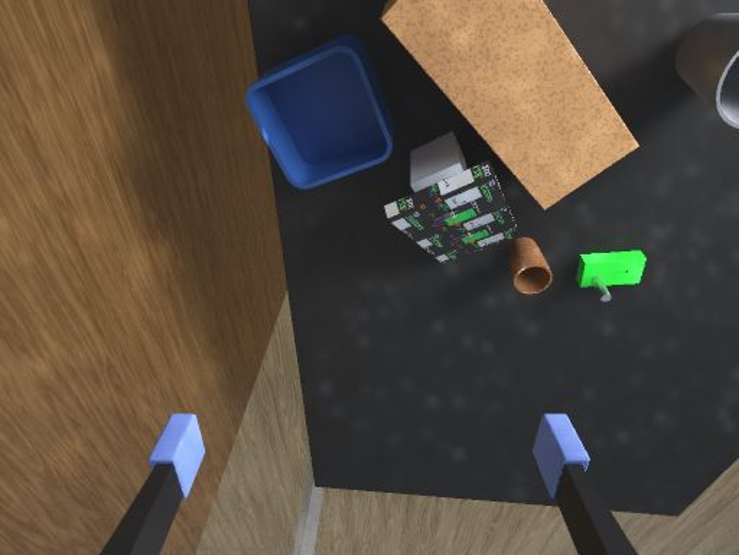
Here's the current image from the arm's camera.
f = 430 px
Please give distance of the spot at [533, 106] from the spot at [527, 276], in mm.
257
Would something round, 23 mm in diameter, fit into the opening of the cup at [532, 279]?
Yes.
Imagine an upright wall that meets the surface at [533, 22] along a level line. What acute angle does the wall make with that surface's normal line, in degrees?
0
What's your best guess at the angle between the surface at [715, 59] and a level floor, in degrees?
83
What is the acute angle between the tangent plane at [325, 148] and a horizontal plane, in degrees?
0
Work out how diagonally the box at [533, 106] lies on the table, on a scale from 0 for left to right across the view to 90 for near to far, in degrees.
44
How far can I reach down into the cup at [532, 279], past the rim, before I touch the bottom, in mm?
61
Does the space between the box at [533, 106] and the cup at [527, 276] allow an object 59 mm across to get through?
Yes.
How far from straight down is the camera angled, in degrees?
39
